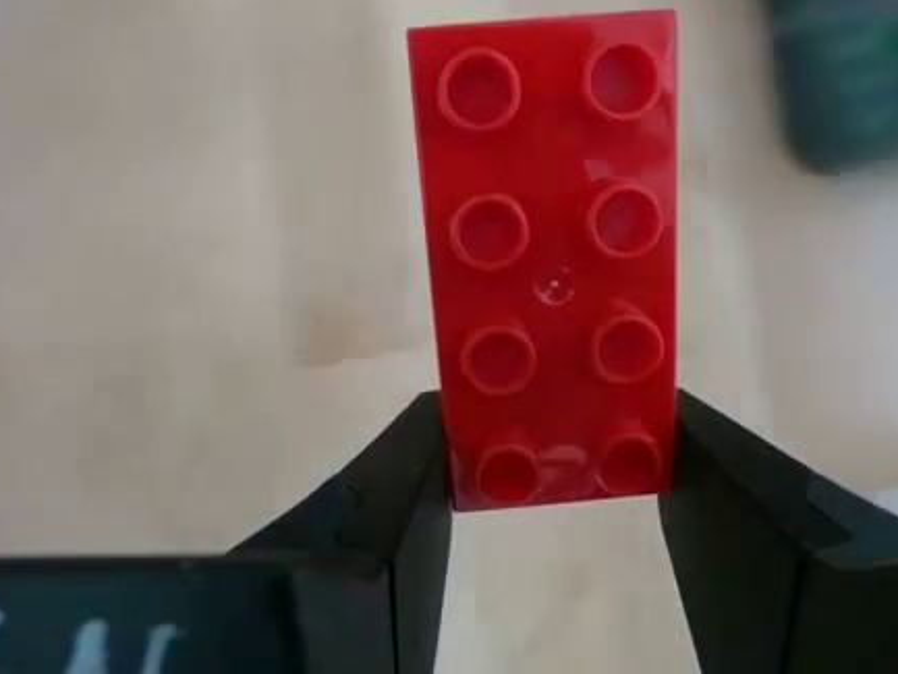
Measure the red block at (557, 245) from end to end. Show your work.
Actual size ~ 5.8 cm
Endpoints: (541, 19), (576, 499)
Apparent size = sqrt((576 - 541)**2 + (499 - 19)**2) = 481 px
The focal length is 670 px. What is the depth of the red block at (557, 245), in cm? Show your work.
Distance = focal length * actual size / apparent size = 670 * 5.8 / 481 = 8.1 cm
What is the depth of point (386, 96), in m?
0.23
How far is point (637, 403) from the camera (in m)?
0.09
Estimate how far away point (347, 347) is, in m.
0.22
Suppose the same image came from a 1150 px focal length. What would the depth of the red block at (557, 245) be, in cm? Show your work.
Distance = focal length * actual size / apparent size = 1150 * 5.8 / 481 = 13.9 cm
